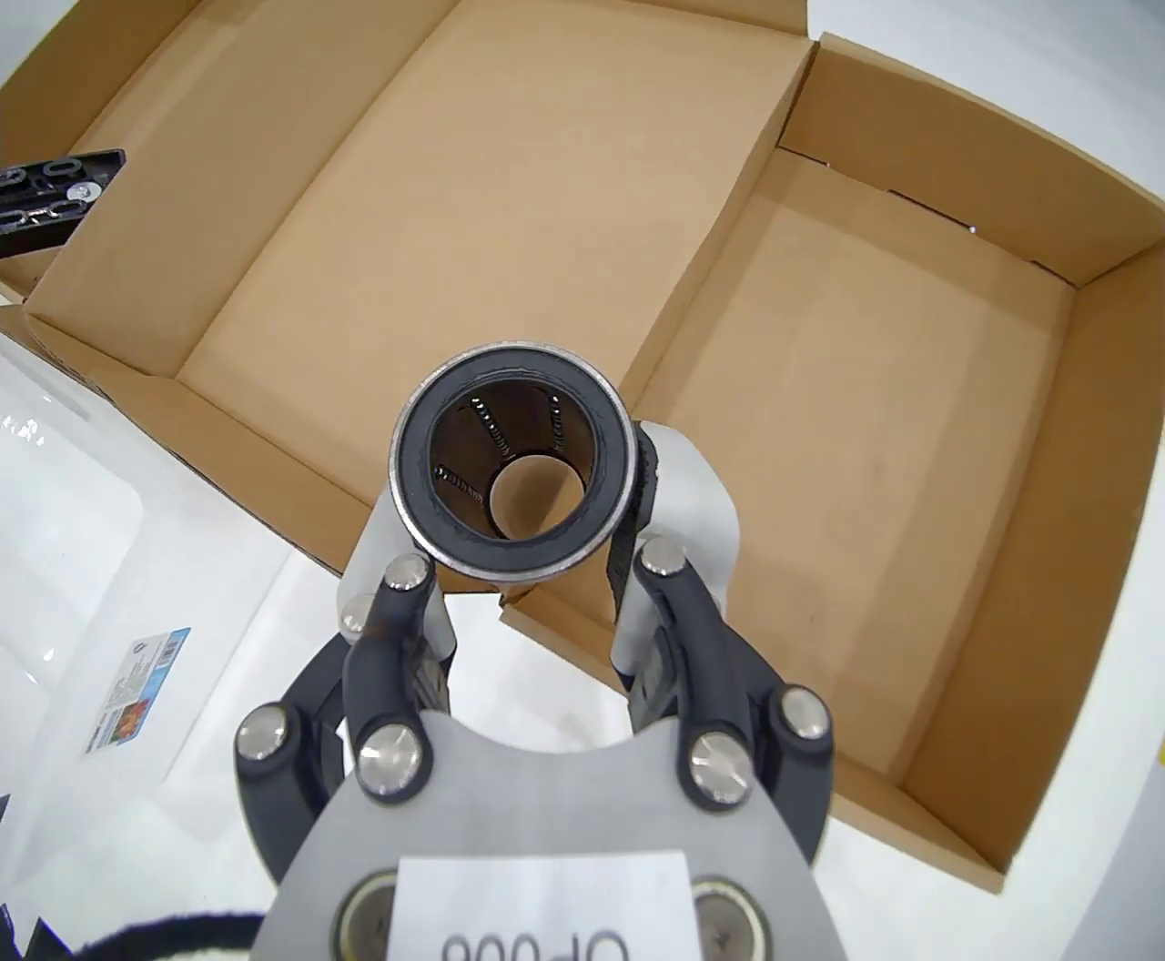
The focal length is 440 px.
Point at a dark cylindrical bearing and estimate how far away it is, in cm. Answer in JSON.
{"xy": [507, 401], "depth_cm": 10.5}
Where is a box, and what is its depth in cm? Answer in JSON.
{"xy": [892, 305], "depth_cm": 23.4}
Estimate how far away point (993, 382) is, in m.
0.220
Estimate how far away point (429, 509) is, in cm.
8.8
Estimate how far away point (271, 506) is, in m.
0.146
